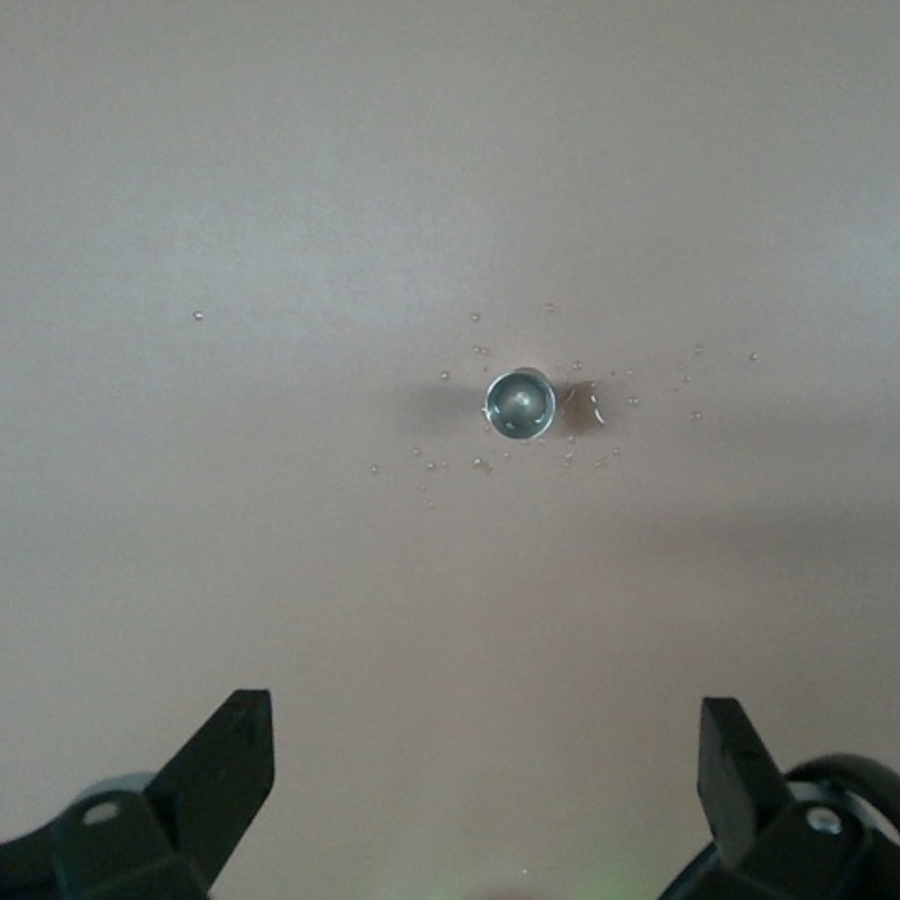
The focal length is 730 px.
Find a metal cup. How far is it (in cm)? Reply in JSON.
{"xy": [520, 398], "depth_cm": 51.8}
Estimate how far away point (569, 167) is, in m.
0.58
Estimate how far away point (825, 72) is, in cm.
56.6
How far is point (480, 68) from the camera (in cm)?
57.4
